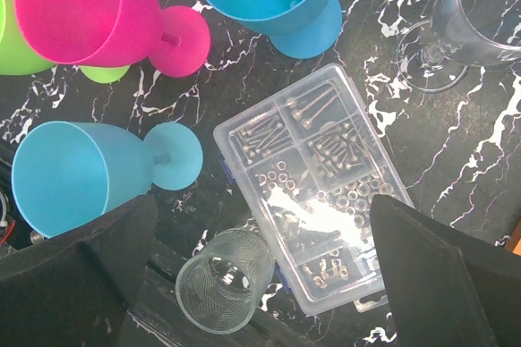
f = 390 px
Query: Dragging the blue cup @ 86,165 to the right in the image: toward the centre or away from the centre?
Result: Toward the centre.
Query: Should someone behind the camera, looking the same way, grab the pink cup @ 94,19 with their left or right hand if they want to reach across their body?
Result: Right.
